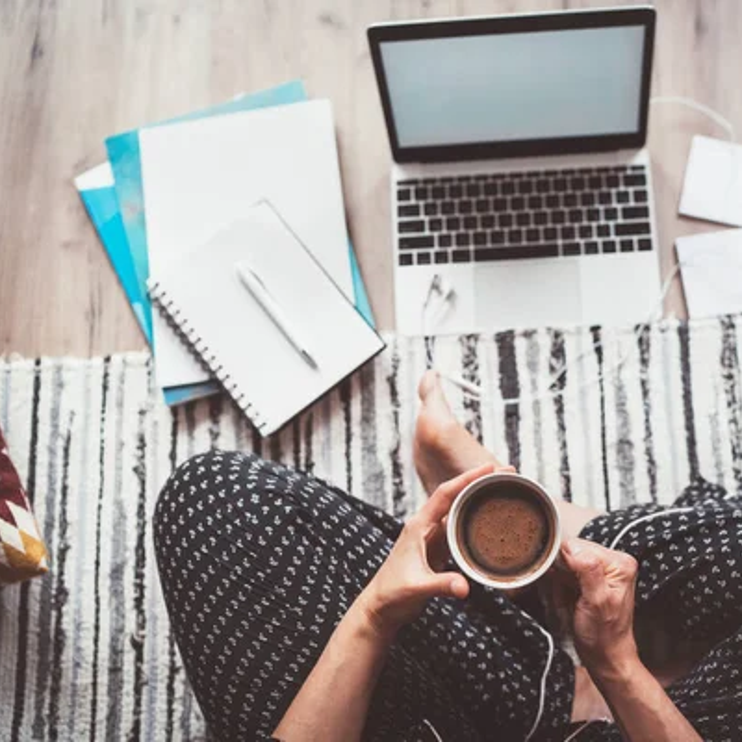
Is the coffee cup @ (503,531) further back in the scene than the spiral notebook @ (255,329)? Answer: No
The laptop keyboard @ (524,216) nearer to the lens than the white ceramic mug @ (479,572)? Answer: No
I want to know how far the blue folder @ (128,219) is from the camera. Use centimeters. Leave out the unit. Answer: 140.6
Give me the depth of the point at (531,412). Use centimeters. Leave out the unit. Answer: 138.5
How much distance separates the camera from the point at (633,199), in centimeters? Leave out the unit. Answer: 138.9
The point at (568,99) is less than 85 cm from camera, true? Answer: No
